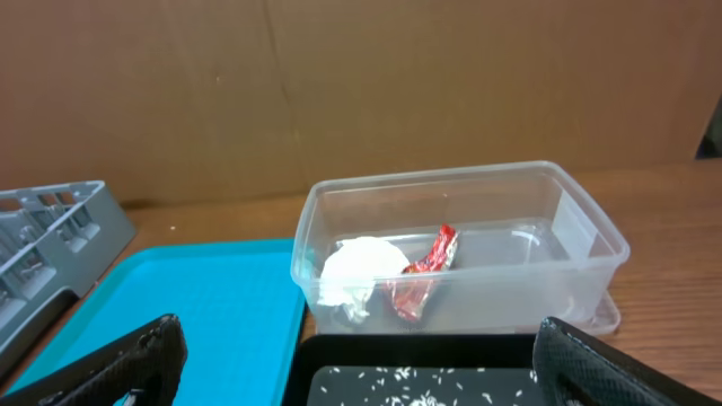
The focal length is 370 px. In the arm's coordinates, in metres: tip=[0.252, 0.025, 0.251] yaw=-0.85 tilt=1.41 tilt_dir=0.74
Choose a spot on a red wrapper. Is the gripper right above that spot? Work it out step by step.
Red wrapper: pixel (410, 292)
Spot straight below the gripper: below the picture
Error right in the picture ≈ 0.025 m
Error up in the picture ≈ 0.175 m
Picture right, in the arm's axes = (cos(yaw), sin(yaw)) = (cos(-0.85), sin(-0.85)) = (0.660, -0.751)
Picture up, in the arm's axes = (-sin(yaw), cos(yaw)) = (0.751, 0.660)
Move = error right × picture right + error up × picture up = 0.025 × (0.660, -0.751) + 0.175 × (0.751, 0.660) = (0.148, 0.097) m
Target = tip + move = (0.252, 0.025) + (0.148, 0.097) = (0.400, 0.122) m
Length of the move = √(0.148² + 0.097²) = 0.177 m
Lined up (within 0.02 m)? 0.177 ≥ 0.02, so no
